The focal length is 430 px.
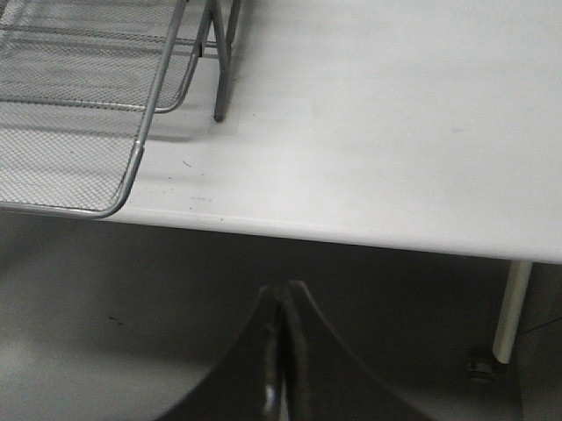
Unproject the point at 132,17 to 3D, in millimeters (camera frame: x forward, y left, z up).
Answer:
(511, 171, 214)

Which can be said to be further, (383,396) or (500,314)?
(500,314)

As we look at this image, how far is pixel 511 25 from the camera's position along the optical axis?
50.1 centimetres

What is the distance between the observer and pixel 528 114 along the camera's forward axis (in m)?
0.44

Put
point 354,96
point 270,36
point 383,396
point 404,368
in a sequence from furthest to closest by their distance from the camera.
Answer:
point 404,368 > point 270,36 > point 354,96 > point 383,396

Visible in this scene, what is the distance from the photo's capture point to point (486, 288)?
3.576 feet

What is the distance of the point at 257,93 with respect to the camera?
46.8 cm

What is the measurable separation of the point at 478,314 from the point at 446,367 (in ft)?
0.51

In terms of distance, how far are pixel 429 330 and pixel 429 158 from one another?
2.485 ft

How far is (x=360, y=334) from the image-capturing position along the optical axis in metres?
1.06

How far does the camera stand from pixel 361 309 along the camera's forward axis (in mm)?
1083

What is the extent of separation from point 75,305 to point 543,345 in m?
1.09

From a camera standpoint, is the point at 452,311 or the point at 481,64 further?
the point at 452,311

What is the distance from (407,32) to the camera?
0.50m

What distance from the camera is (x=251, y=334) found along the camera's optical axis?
86 millimetres

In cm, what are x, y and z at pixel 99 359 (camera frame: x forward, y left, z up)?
(107.8, 44.1, -39.3)

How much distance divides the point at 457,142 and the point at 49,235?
1154 mm

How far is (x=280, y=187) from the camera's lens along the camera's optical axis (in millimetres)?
416

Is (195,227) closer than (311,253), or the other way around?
(195,227)

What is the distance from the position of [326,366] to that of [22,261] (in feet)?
4.41

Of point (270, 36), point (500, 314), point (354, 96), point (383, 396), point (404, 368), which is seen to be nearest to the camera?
point (383, 396)

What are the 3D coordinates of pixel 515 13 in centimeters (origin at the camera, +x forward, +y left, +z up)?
(50.9, -27.7, 21.8)

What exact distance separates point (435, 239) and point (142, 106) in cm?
29.6
